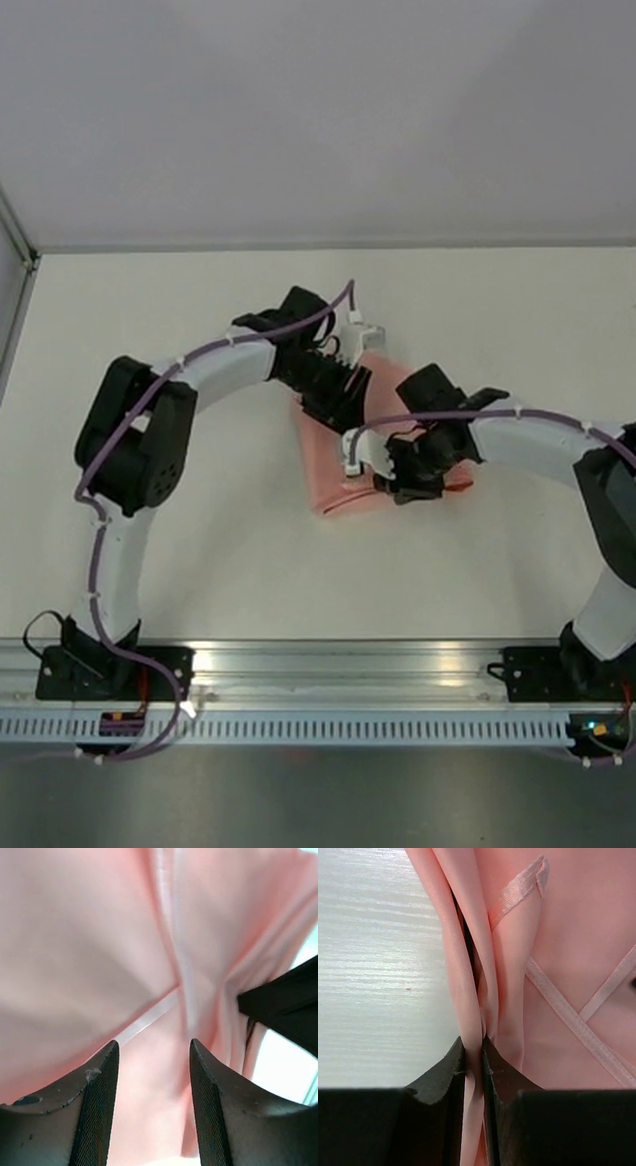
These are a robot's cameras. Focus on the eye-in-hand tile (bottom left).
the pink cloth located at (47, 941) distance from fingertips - 0.071 m
